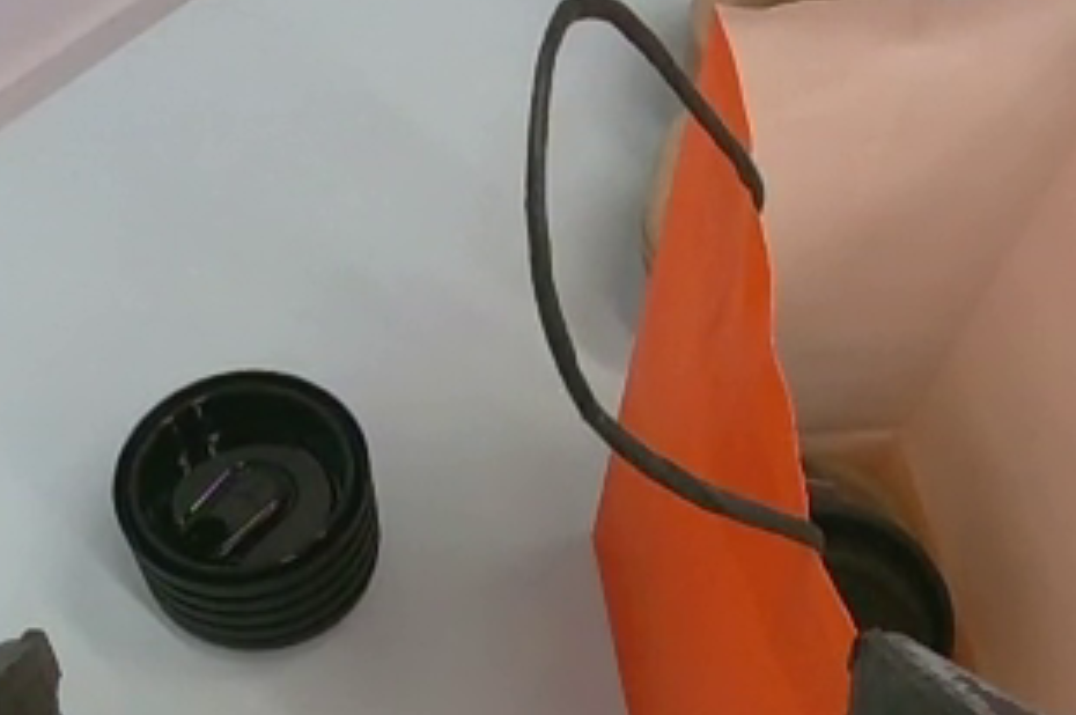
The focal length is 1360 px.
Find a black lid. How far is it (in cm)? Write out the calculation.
Position in the image: (248, 480)
Opposite edges: (246, 373), (246, 647)
Apparent size = 647 − 373 = 274 px
Actual size ≈ 10.0 cm
Distance = focal length × actual size ÷ apparent size = 1360 × 10.0 ÷ 274 = 49.6 cm
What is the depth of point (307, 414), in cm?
49.7
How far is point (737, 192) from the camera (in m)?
0.29
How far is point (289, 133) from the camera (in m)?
0.64
